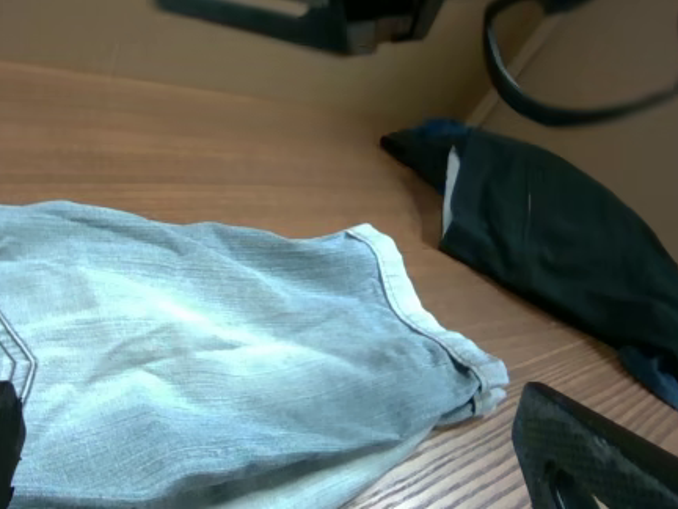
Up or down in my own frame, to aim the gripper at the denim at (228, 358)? Down.
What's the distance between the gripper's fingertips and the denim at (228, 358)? 236 mm.
